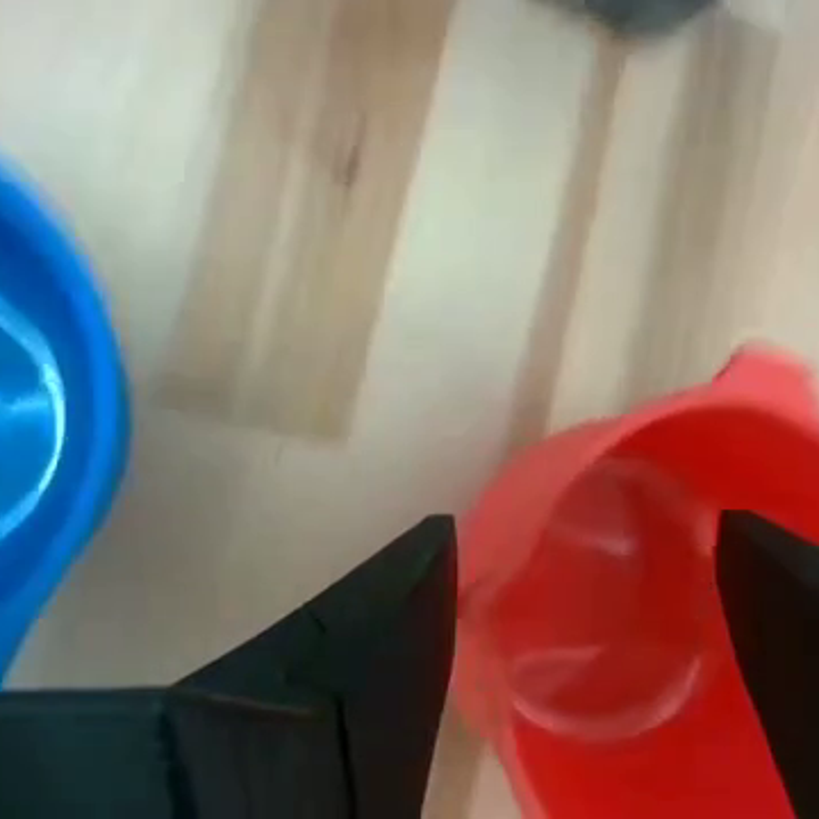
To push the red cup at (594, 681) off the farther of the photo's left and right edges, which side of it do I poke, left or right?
right
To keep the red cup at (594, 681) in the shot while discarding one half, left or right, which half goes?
left
